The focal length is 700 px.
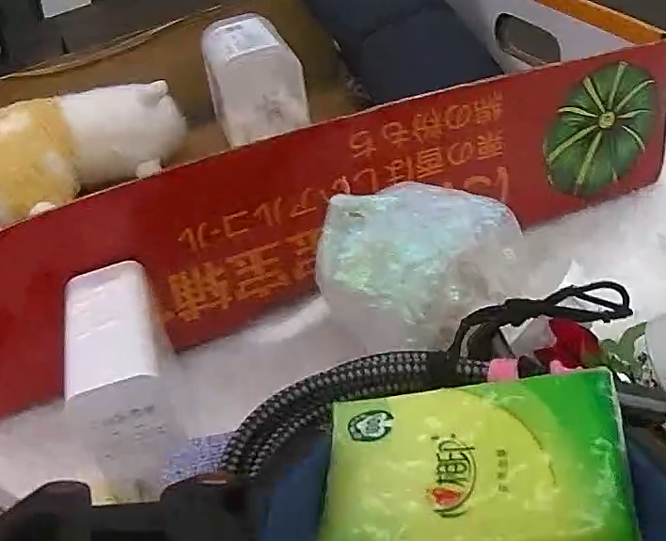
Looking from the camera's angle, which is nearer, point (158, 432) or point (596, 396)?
point (596, 396)

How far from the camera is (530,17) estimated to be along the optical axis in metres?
0.348

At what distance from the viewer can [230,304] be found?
0.817 ft

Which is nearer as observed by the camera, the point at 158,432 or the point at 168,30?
the point at 158,432

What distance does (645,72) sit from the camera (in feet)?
0.831

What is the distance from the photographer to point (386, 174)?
0.786 feet

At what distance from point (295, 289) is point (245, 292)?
0.061ft

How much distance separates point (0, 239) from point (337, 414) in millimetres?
124

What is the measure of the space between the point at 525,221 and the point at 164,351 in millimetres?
150

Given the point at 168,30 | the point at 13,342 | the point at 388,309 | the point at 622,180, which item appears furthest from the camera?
the point at 168,30

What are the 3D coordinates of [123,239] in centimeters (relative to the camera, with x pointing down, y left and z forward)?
(-1.0, 6.8, 21.9)

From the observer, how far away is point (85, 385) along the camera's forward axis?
18.0cm

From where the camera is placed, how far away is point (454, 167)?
0.248 meters

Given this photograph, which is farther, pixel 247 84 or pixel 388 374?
pixel 247 84

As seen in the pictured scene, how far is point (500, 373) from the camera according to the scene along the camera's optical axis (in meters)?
0.166

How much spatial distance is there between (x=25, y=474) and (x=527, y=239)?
0.213 meters

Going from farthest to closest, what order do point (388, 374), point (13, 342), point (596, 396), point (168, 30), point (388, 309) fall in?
point (168, 30), point (13, 342), point (388, 309), point (388, 374), point (596, 396)

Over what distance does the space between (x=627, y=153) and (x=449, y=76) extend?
101mm

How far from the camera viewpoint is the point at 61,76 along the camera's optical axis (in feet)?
1.282

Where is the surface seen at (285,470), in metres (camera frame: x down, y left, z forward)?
(0.037, 0.010, 0.129)

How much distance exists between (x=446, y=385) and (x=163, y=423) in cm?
7.9

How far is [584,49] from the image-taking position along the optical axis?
0.310m

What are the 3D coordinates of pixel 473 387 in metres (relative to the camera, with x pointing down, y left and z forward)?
(0.026, -0.030, 0.150)
